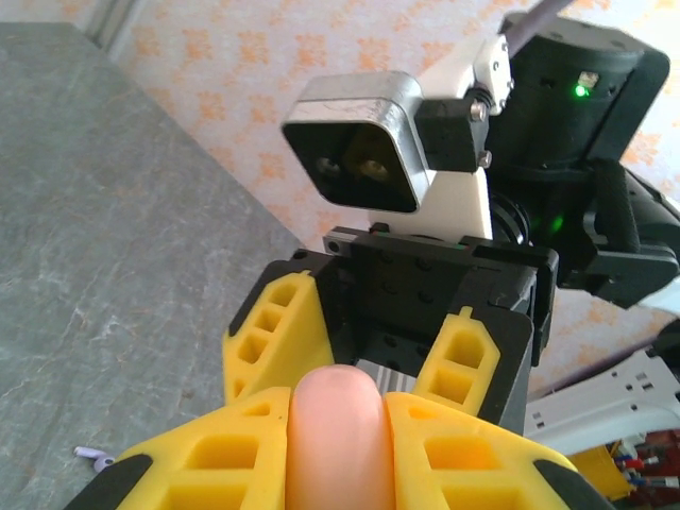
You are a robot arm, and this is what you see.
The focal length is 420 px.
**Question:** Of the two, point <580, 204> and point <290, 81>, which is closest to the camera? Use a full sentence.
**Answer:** Looking at point <580, 204> and point <290, 81>, the camera sits closer to point <580, 204>.

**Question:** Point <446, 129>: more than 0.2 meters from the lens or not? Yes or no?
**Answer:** No

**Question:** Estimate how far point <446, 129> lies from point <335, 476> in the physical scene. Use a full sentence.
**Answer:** The real-world distance between point <335, 476> and point <446, 129> is approximately 0.094 meters.

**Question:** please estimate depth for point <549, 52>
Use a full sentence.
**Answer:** The camera's distance to point <549, 52> comes out to 0.163 meters.

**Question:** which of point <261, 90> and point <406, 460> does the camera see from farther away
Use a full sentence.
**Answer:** Of point <261, 90> and point <406, 460>, the camera is farther from point <261, 90>.

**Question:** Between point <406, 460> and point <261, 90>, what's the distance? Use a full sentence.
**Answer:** Measured in 3D, the distance from point <406, 460> to point <261, 90> is 0.692 meters.

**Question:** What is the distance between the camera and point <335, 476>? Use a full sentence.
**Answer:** Point <335, 476> is at a depth of 0.069 meters.

